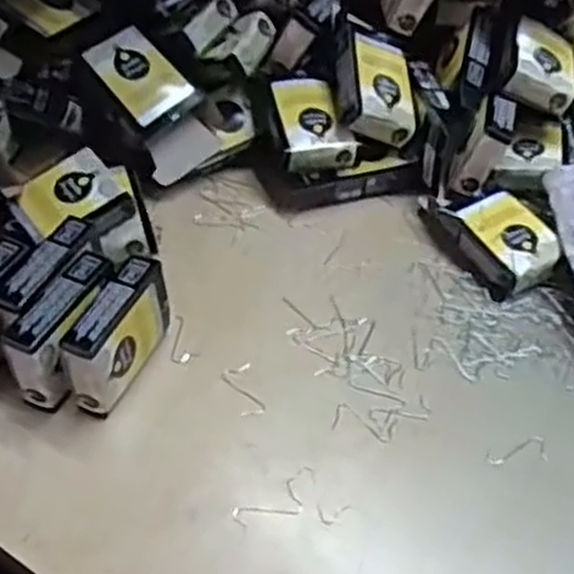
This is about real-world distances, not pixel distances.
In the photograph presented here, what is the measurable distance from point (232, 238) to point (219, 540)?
0.215 metres

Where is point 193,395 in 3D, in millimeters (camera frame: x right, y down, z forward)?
(-53, 61, 469)

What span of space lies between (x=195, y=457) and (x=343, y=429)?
0.082m

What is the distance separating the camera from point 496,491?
0.436 m

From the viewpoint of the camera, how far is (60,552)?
0.398m

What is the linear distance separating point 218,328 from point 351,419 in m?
0.100

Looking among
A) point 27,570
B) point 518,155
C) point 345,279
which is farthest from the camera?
point 518,155

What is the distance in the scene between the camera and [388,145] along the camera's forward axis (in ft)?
1.905

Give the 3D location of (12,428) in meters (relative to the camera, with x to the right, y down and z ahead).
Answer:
(-0.147, 0.076, 0.450)

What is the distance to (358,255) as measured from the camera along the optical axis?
54.7 centimetres

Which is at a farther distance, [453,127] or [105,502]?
[453,127]

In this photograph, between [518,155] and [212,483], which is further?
[518,155]

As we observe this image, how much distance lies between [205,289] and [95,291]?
0.094 meters

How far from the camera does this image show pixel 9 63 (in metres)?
0.555

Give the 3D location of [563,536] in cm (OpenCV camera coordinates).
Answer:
(14.3, 12.9, 41.9)

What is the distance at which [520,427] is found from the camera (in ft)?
1.518

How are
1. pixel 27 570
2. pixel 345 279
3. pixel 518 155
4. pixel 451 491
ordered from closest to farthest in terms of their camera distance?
pixel 27 570 → pixel 451 491 → pixel 345 279 → pixel 518 155

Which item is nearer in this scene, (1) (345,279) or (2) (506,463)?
(2) (506,463)

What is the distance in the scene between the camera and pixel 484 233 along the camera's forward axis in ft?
1.753

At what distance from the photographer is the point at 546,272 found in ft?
1.730

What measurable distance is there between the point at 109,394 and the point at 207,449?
0.198 feet

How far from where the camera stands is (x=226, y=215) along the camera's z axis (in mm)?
574

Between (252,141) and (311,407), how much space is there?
22.5 centimetres
